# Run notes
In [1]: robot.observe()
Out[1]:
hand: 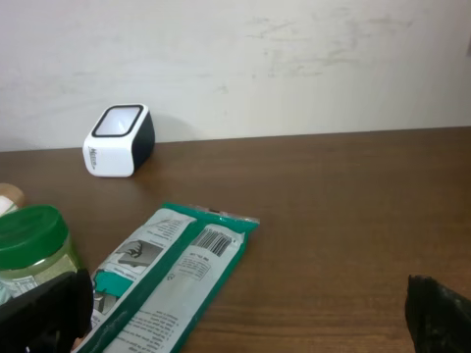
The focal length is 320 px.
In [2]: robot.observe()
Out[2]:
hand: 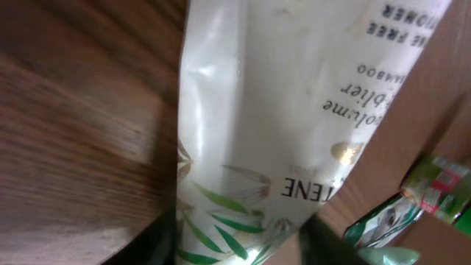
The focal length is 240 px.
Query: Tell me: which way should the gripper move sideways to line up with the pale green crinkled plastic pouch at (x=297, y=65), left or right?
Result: Right
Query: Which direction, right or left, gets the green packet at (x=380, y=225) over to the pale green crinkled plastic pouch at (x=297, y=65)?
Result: Left
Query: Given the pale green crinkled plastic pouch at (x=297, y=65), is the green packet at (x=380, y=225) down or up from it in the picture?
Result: Down
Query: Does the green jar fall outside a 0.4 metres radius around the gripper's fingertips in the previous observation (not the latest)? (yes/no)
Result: No
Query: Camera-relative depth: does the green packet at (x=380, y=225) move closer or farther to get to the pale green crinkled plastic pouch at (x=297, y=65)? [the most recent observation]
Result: Closer
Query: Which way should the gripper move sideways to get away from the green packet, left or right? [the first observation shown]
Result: Right
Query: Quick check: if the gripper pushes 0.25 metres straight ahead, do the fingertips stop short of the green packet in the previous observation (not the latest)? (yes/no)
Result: No
